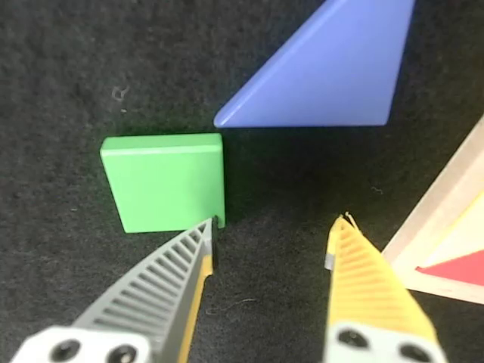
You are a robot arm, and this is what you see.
- How far apart are the periwinkle triangle at (325, 76) and the green square at (162, 182) in real space, point to point? Roughly is fine. Write numbers in words.
- two inches
